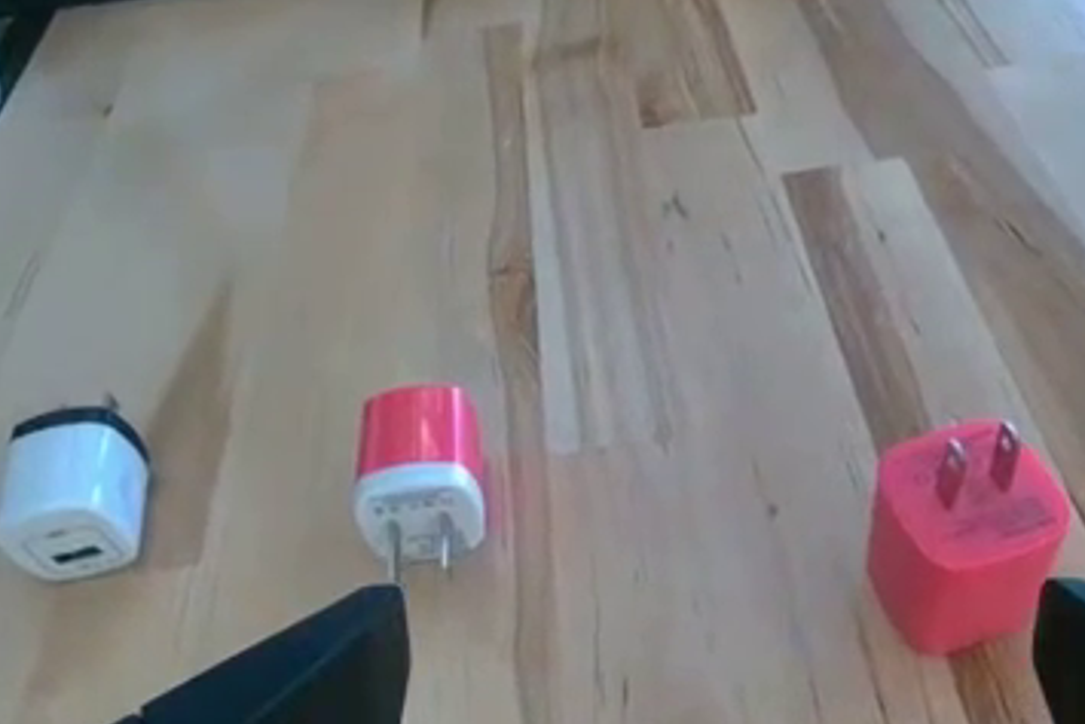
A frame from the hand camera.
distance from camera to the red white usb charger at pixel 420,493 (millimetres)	236
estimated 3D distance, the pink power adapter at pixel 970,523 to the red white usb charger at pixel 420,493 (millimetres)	125
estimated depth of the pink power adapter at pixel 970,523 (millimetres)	203
